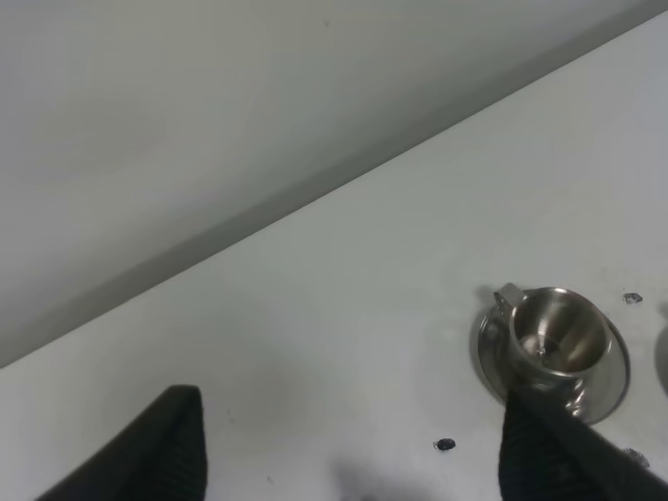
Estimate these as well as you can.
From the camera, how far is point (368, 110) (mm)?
Approximately 530 millimeters.
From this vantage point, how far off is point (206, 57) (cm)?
The depth is 39 centimeters.
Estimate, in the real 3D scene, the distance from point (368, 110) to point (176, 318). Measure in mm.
They're about 235 millimeters apart.
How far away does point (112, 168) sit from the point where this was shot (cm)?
It's about 41 centimeters away.
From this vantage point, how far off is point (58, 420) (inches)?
Somewhere near 15 inches.
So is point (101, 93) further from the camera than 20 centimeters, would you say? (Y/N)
Y
